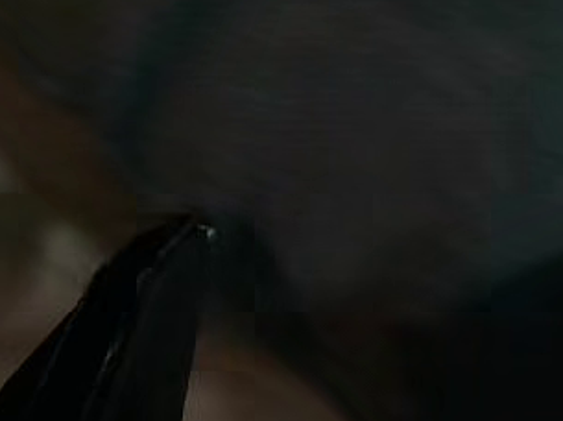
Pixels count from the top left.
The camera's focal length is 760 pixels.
The photo places pixel <331, 250> at a depth of 10.8 cm.
Along the camera's viewing axis, pixel <438, 392> is 11.1 cm out.
distance from pixel <331, 250> to pixel <198, 283> is roughly 1.9 cm
In this image, the depth of pixel <198, 283> is roughly 10.4 cm.
From the lens, pixel <202, 207> is about 11.3 cm away.
From the viewpoint of this photo, pixel <528, 418> is 10.7 cm away.
Looking through the camera, pixel <109, 80> is about 11.3 cm away.
